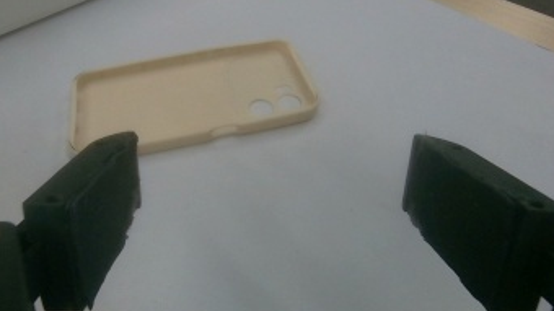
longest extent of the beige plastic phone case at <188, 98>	17.0 cm
